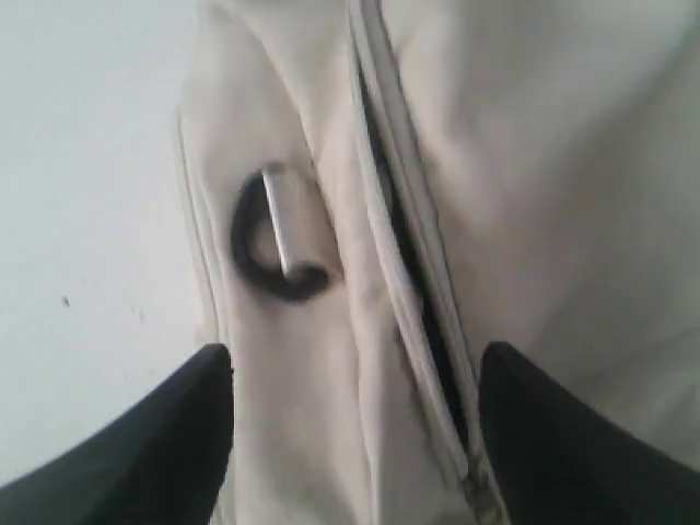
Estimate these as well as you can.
Taking depth into account, what's the distance between the spot at pixel (26, 432) and the spot at pixel (622, 450) in meters? Answer in JSON.
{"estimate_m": 0.360}
Range to the spot at pixel (548, 394) in meters? Answer in JSON.
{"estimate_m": 0.093}
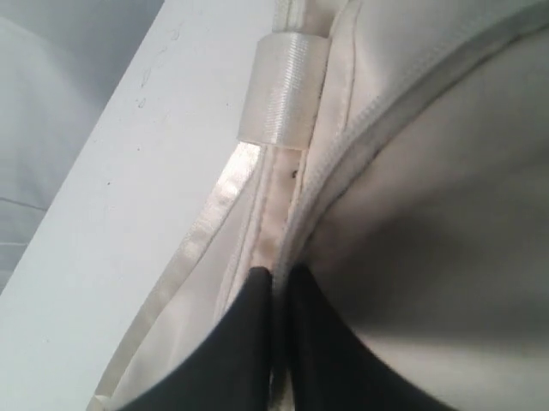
Taking depth into account, what's the distance between the spot at pixel (250, 280) and the spot at pixel (191, 91) in meters? Answer in JSON.
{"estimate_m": 0.285}
Range to the spot at pixel (191, 91) in meters? Answer in JSON.
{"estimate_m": 0.363}
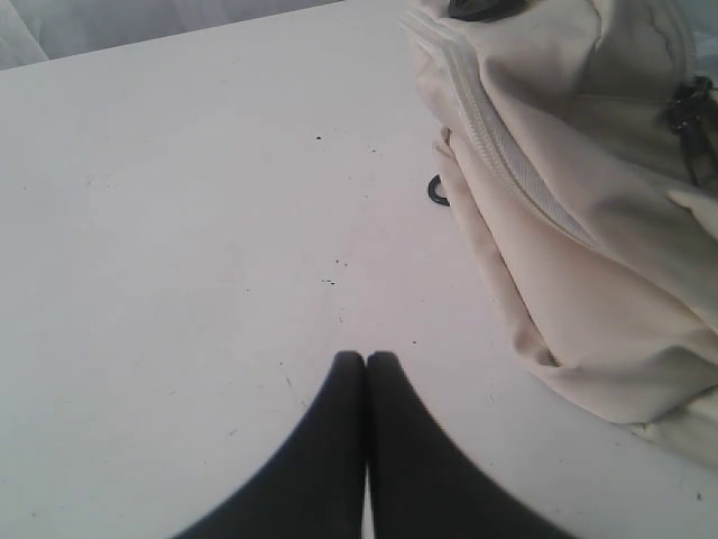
Taking depth into account, what's the distance between the spot at pixel (471, 347) and the spot at pixel (700, 249) in meters? Answer in JSON.
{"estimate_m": 0.119}
Range to the spot at pixel (700, 249) in meters? Answer in JSON.
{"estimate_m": 0.182}
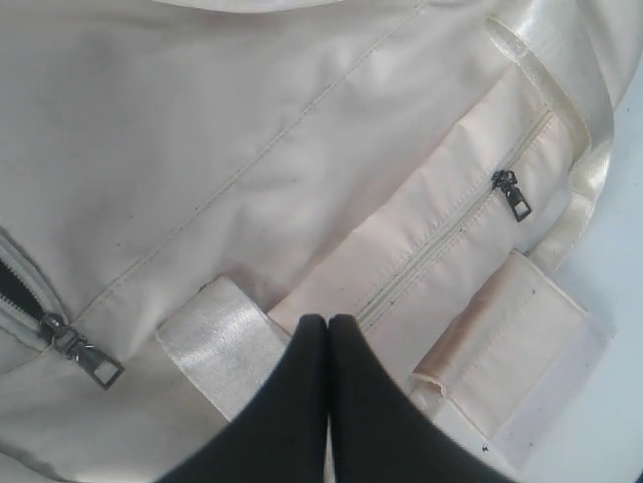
Taking depth into account, what's the distance between the spot at pixel (169, 181) and the spot at pixel (250, 275) in meters? Answer in JSON.
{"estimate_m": 0.059}
Range to the spot at pixel (218, 142) in meters? Answer in JSON.
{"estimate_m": 0.253}
